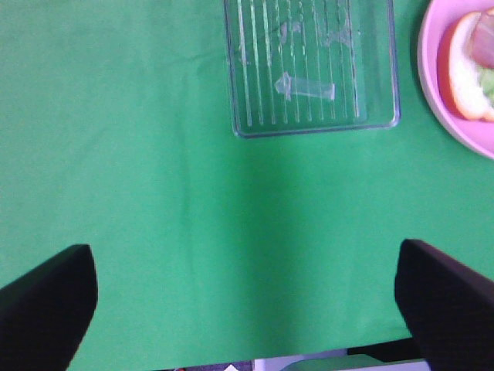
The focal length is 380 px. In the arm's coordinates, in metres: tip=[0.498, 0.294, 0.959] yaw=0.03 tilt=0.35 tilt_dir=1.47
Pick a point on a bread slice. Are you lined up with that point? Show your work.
Bread slice: pixel (461, 93)
Where the gripper would land: (228, 198)
Error right in the picture: about 0.202 m
Error up in the picture: about 0.098 m
Picture right, in the arm's axes = (cos(yaw), sin(yaw)) = (cos(0.03), sin(0.03)) = (1.000, 0.030)
Picture up, in the arm's axes = (-sin(yaw), cos(yaw)) = (-0.030, 1.000)
Move = error right * picture right + error up * picture up = 0.202 * (1.000, 0.030) + 0.098 * (-0.030, 1.000) = (0.199, 0.104) m
New position = tip + move = (0.498, 0.294) + (0.199, 0.104) = (0.697, 0.398) m
Length of the move = sqrt(0.199^2 + 0.104^2) = 0.225 m
Lined up (within 0.02 m)? 0.225 >= 0.02, so no
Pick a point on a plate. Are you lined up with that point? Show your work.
Plate: pixel (475, 134)
Where the gripper would land: (228, 198)
Error right in the picture: about 0.219 m
Error up in the picture: about 0.062 m
Picture right, in the arm's axes = (cos(yaw), sin(yaw)) = (cos(0.03), sin(0.03)) = (1.000, 0.030)
Picture up, in the arm's axes = (-sin(yaw), cos(yaw)) = (-0.030, 1.000)
Move = error right * picture right + error up * picture up = 0.219 * (1.000, 0.030) + 0.062 * (-0.030, 1.000) = (0.217, 0.069) m
New position = tip + move = (0.498, 0.294) + (0.217, 0.069) = (0.715, 0.363) m
Length of the move = sqrt(0.217^2 + 0.069^2) = 0.228 m
Lined up (within 0.02 m)? 0.228 >= 0.02, so no
